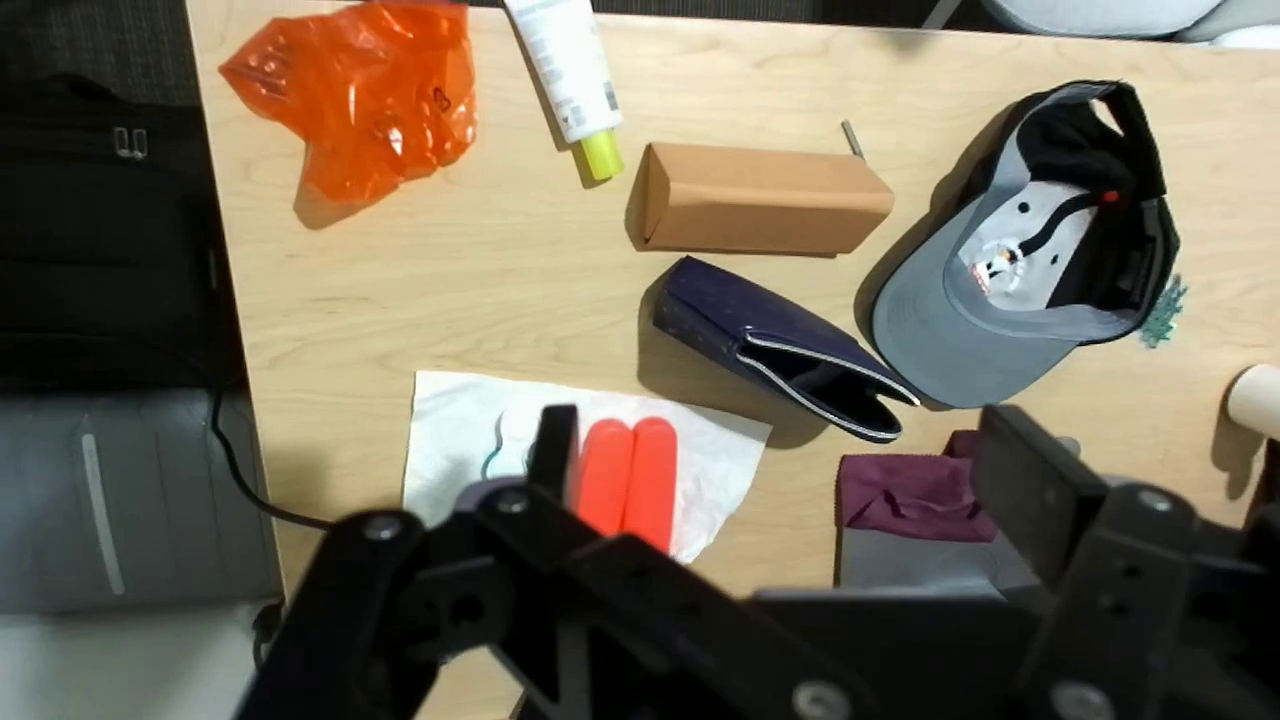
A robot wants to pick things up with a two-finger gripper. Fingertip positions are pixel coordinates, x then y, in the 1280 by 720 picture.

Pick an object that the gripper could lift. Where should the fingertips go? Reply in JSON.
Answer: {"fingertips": [[785, 411], [831, 326]]}

